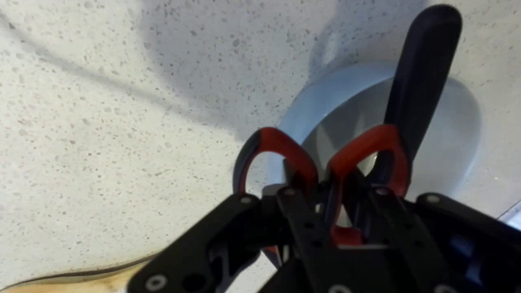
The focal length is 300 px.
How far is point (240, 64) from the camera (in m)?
0.222
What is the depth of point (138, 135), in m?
0.227
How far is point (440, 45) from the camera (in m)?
0.165
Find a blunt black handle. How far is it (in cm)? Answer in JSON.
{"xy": [434, 29], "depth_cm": 16.0}
